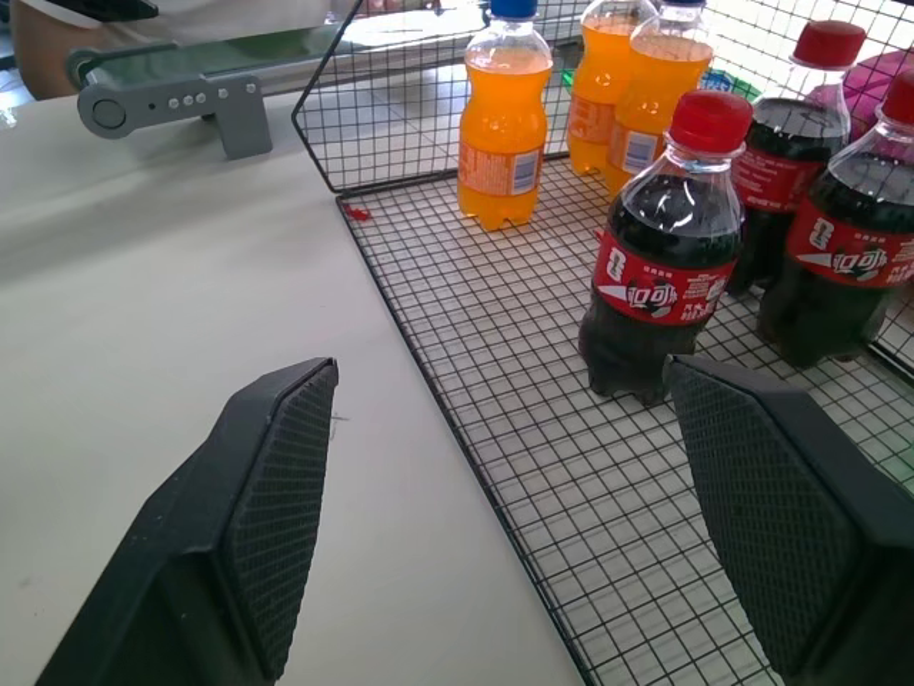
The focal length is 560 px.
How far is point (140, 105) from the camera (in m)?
0.438
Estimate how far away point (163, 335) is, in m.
0.345
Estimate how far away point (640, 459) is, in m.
0.288
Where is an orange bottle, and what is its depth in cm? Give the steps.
Pixel: (509, 57)
Endpoints: (464, 112), (545, 118)
Size in pixels = sqrt((545 - 464)^2 + (118 - 112)^2) = 81 px
True size ≈ 5.6 cm
Distance from the camera = focal length * true size / size in pixels = 560 * 5.6 / 81 = 38.7 cm
